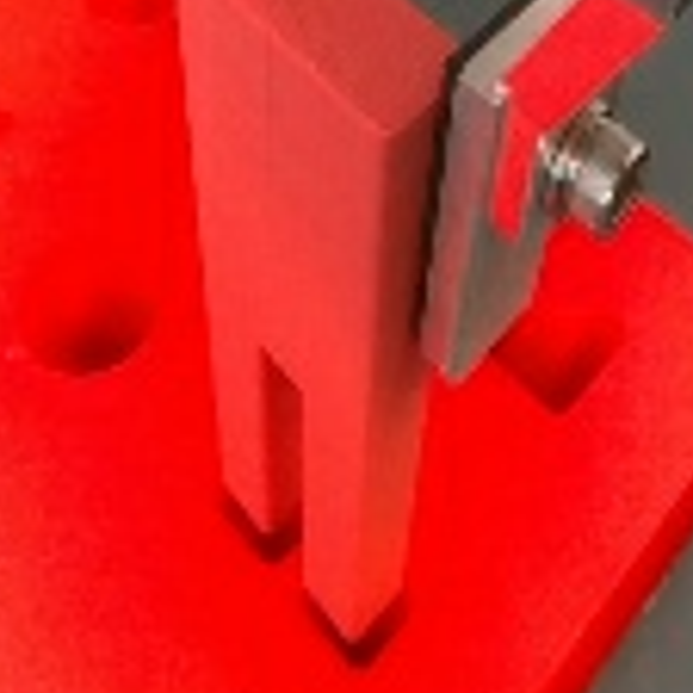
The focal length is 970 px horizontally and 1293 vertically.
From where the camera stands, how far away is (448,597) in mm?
193

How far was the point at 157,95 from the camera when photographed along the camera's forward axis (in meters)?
0.27

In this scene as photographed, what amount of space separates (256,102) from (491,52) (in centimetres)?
3.2

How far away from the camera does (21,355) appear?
221mm

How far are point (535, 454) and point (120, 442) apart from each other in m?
0.09

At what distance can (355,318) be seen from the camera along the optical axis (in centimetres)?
12.7

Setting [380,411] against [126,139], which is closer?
[380,411]

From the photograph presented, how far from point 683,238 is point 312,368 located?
0.13 metres

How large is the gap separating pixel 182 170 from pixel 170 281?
0.03 meters

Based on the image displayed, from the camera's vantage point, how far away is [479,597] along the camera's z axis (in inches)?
7.62

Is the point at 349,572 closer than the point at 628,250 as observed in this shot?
Yes

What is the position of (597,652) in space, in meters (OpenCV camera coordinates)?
(0.057, 0.052, 0.221)

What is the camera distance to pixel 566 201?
4.23 inches

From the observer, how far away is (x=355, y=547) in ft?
0.51

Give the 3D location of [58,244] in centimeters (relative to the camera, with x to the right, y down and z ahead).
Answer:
(-7.2, -1.9, 23.9)

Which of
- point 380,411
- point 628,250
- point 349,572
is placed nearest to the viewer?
point 380,411

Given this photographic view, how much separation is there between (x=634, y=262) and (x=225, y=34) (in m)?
0.14

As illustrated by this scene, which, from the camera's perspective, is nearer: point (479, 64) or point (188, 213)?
point (479, 64)

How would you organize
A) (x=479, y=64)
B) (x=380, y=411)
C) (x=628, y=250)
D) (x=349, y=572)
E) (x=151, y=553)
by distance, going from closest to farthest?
(x=479, y=64)
(x=380, y=411)
(x=349, y=572)
(x=151, y=553)
(x=628, y=250)

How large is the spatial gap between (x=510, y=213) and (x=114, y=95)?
0.18m

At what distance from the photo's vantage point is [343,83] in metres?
0.11

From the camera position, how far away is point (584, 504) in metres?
0.20

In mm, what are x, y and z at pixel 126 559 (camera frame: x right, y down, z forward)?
(-45, 33, 196)
